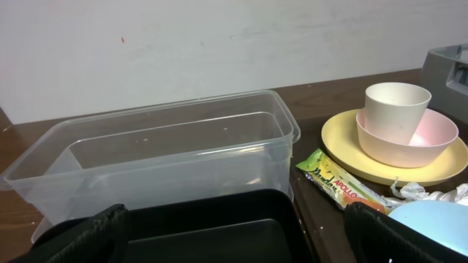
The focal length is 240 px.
the snack wrapper at x=338, y=183 left or right of hand - Right.
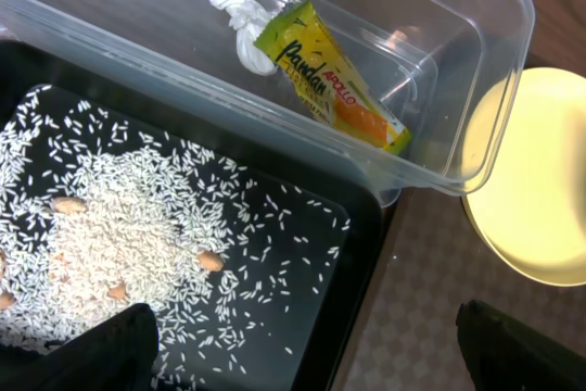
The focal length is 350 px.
the black tray at x=7, y=66 left or right of hand - Left.
